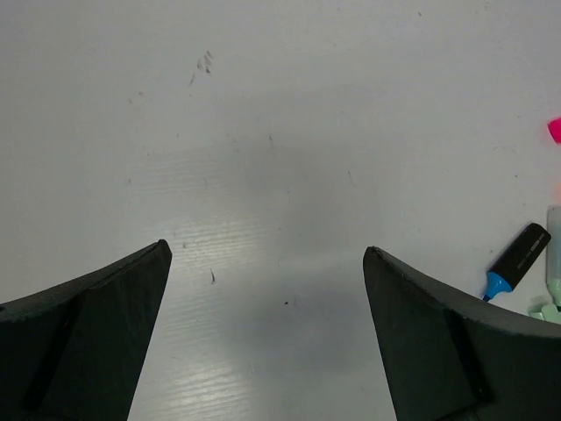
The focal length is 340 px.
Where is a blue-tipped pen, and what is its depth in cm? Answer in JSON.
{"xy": [519, 260], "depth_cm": 33.1}
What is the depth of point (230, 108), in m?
0.346
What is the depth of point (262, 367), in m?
0.311
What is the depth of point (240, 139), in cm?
34.2
